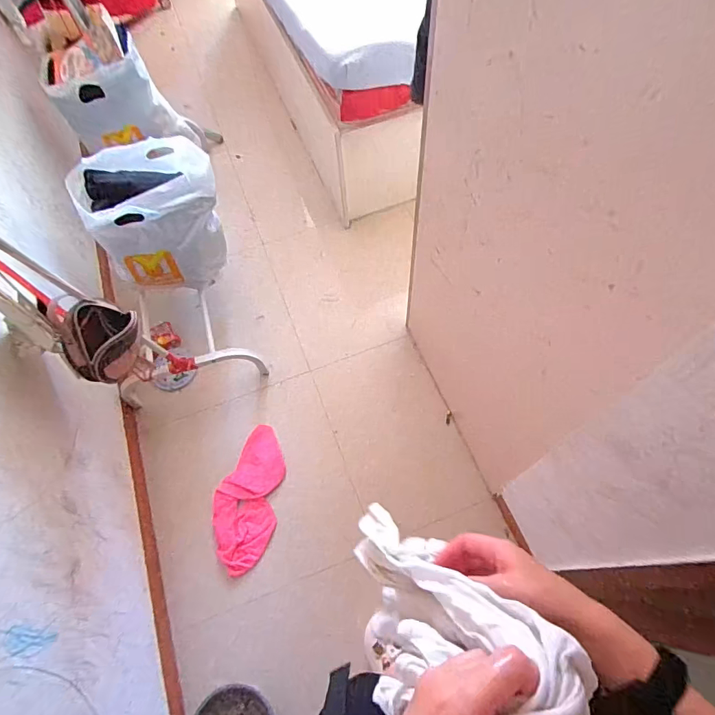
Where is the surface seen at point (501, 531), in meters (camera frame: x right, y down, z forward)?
(0.404, 0.492, 1.226)

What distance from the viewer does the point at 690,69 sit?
1.256ft

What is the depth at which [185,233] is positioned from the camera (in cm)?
134.5

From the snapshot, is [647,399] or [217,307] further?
[217,307]

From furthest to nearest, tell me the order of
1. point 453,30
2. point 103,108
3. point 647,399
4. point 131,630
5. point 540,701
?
1. point 103,108
2. point 131,630
3. point 453,30
4. point 647,399
5. point 540,701

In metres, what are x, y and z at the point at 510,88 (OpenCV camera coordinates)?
(0.205, -0.358, 0.597)

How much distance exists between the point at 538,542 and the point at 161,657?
3.197ft

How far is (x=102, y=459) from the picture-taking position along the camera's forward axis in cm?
111.3

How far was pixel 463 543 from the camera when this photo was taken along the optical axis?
0.427 meters

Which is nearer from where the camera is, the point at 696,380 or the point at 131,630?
the point at 696,380

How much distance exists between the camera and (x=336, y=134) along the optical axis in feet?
4.824

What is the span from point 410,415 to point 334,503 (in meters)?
0.361

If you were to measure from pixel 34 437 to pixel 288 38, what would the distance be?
1.509m

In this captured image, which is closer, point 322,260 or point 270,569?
point 270,569

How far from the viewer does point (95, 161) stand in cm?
129.5

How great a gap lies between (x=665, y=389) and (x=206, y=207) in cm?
127.4

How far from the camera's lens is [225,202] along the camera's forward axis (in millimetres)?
1902

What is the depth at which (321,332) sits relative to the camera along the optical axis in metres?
1.591

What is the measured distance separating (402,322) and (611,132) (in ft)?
3.665

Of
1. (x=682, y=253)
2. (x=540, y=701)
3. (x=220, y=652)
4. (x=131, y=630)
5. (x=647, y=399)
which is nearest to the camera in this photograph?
(x=540, y=701)

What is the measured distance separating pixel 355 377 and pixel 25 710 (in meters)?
1.070

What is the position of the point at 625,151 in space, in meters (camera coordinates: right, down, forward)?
(0.282, -0.216, 0.466)

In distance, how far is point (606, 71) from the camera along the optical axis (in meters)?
0.460
